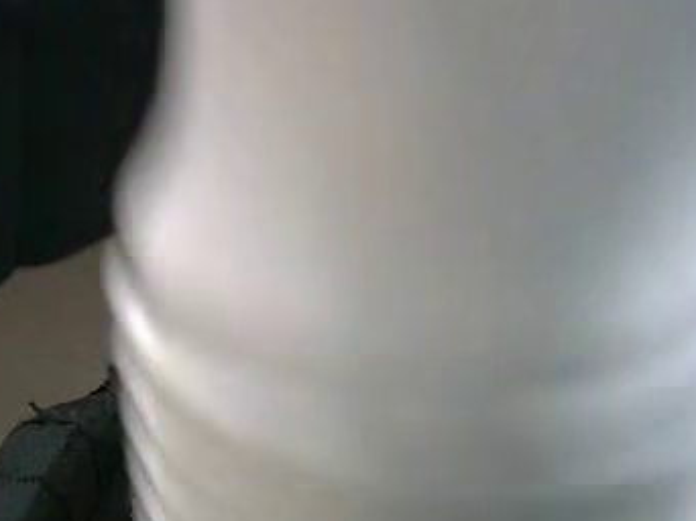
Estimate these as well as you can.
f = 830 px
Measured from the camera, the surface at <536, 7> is 7.6 cm away.
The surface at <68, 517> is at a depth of 7.1 cm.
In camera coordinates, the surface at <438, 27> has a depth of 7.7 cm.
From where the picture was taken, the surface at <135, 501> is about 7.8 cm away.
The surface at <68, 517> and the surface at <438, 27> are 5.5 cm apart.
